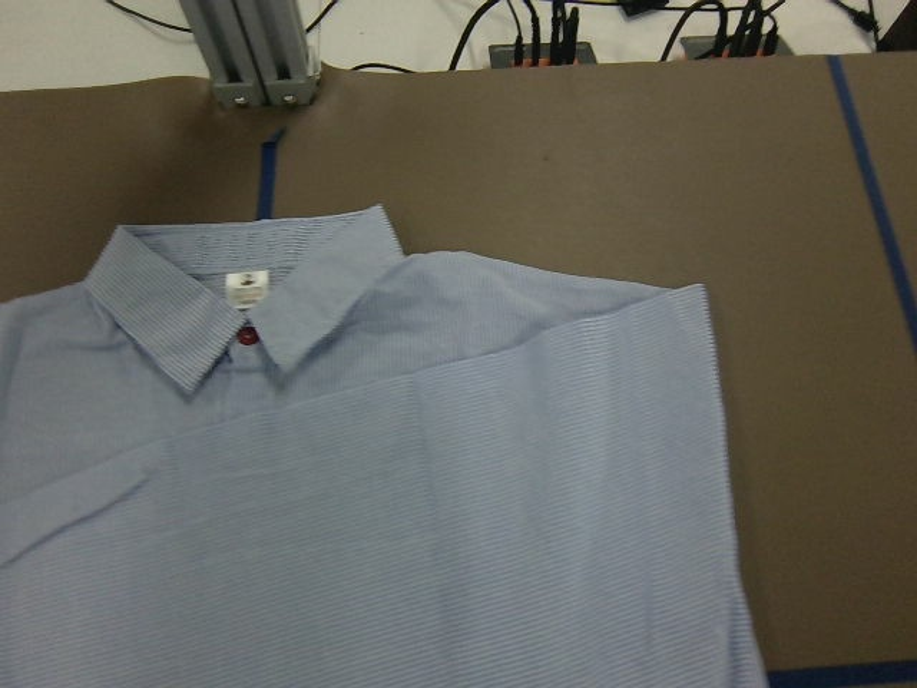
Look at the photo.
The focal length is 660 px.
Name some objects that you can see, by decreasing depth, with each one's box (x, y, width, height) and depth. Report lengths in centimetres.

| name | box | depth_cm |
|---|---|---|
| gray power strip | [679, 36, 115, 24] | 59.9 |
| gray power strip | [489, 42, 108, 27] | 59.0 |
| light blue striped shirt | [0, 208, 765, 480] | 37.0 |

